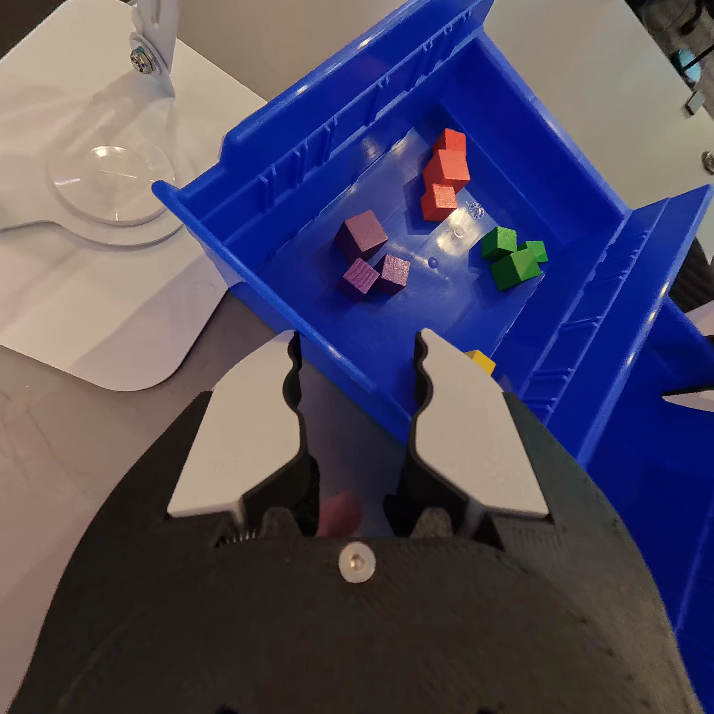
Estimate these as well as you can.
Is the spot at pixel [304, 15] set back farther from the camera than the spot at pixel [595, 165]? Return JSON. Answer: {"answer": false}
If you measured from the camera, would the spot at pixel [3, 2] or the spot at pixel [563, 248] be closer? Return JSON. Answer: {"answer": "spot at pixel [3, 2]"}
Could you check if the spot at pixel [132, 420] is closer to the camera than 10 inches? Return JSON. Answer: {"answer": true}
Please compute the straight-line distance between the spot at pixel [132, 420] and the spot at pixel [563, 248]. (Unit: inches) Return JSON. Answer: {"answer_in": 15.1}
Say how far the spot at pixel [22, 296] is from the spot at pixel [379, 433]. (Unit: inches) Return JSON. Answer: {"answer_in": 9.0}
